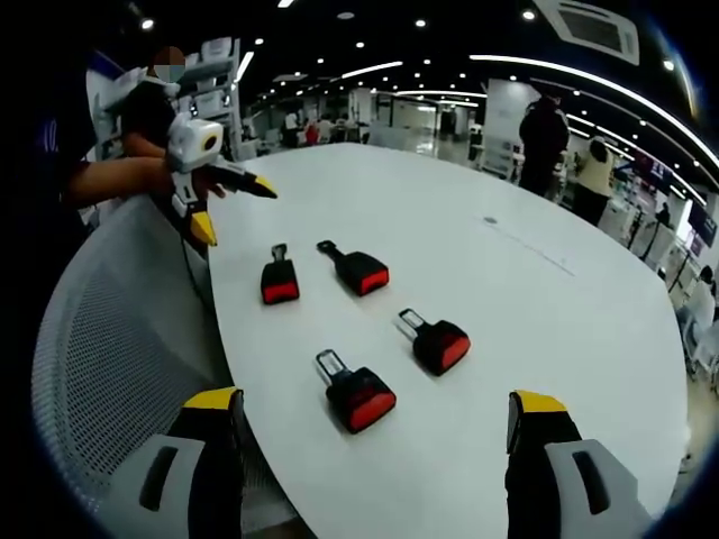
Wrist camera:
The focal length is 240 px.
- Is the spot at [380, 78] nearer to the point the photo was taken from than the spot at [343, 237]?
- No.
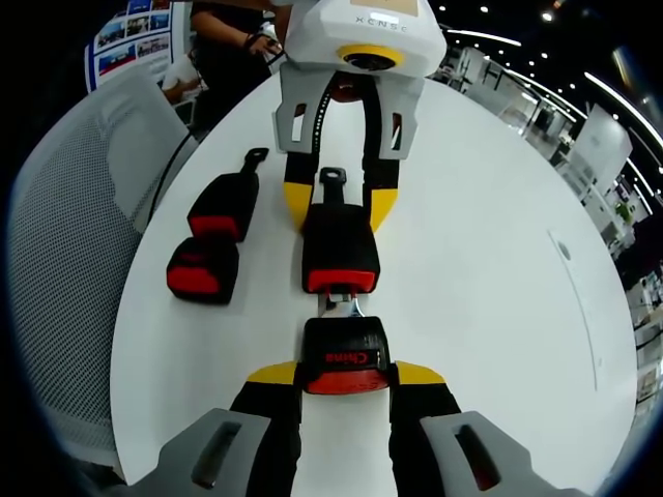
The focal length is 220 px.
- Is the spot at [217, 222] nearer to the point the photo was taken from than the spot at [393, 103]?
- No.
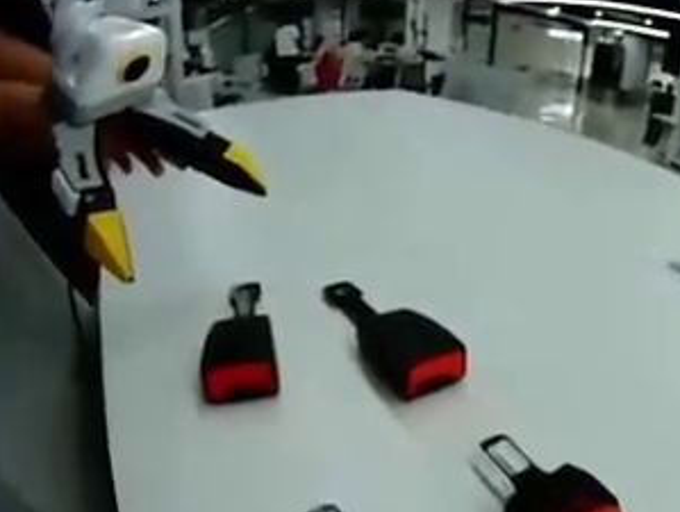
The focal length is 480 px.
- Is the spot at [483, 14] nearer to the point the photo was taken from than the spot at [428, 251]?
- No.
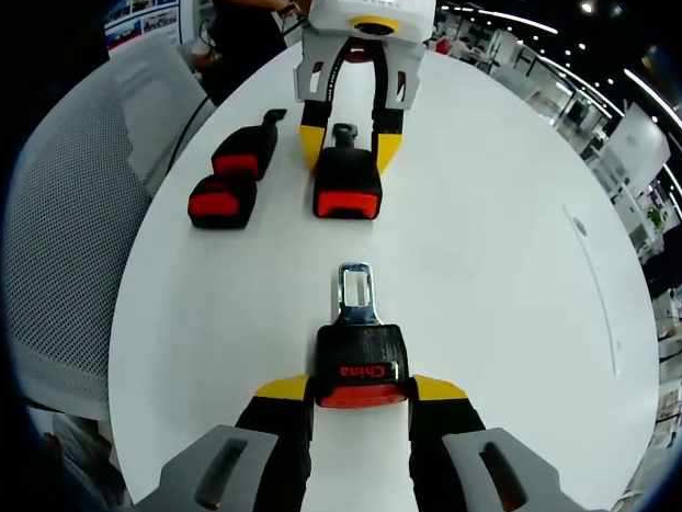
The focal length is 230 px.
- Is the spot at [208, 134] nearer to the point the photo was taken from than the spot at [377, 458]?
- No.
